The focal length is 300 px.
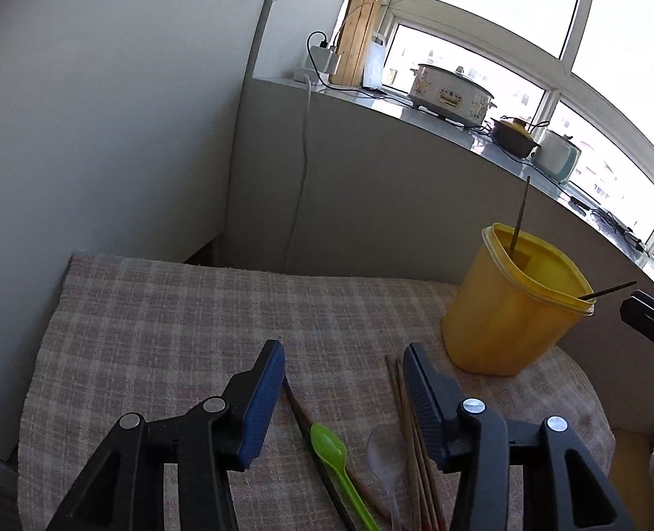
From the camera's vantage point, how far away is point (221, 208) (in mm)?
553

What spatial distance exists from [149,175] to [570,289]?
21.69 inches

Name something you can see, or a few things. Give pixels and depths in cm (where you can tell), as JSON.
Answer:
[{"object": "green plastic spoon", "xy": [341, 470], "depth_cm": 18.1}, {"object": "yellow plastic tub", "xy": [509, 317], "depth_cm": 23.2}, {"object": "clear spoon", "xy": [387, 456]}, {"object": "checked cloth", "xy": [158, 317], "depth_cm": 24.9}]

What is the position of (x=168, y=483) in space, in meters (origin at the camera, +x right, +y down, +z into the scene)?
(-0.114, 0.151, 0.144)

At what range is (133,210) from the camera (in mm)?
333

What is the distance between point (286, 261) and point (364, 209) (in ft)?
0.632

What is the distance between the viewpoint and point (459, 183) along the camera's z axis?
1.294 feet

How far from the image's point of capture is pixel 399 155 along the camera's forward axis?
40.6 centimetres

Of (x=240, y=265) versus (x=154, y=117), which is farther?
(x=240, y=265)

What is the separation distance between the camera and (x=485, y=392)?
0.277m

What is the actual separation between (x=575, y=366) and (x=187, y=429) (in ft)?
1.767

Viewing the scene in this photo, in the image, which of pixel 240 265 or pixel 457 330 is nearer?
pixel 457 330

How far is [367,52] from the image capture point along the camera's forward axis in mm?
787

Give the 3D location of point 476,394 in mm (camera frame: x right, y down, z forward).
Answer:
(161, 140, 271)

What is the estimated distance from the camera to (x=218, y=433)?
0.068 metres

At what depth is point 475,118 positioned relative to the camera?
2.397ft

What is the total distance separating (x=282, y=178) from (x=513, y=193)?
37.4 cm

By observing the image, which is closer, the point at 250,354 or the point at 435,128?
the point at 250,354
